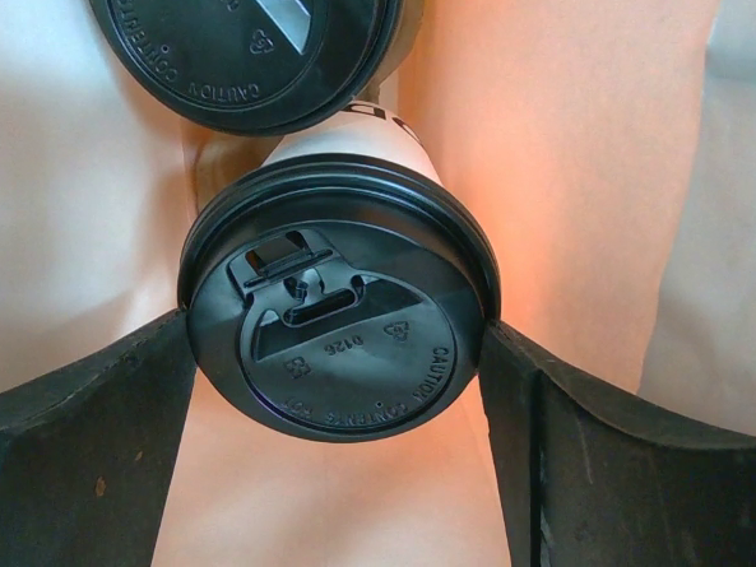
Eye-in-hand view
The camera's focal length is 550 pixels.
**Could you tell me the width of the black lid at (x=338, y=274)?**
~3.3 inches

**how far away is the black lid at (x=338, y=274) from the camera in this shot**
~5.2 inches

